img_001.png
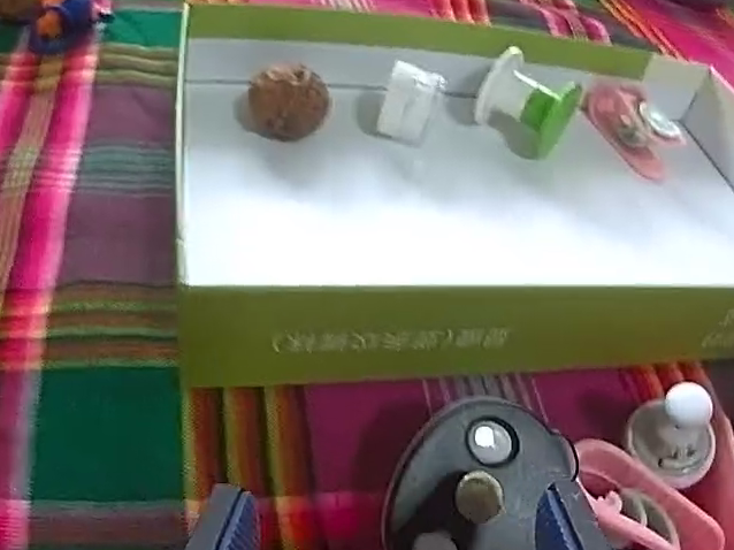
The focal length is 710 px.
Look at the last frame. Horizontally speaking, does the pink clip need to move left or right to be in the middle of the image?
Left
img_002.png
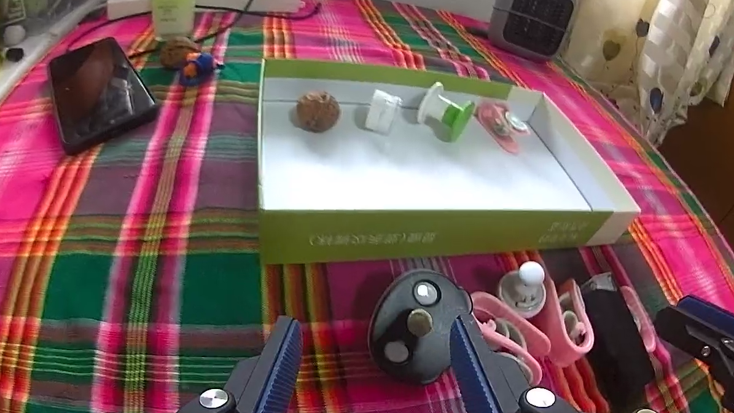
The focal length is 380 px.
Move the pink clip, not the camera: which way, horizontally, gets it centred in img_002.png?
Left
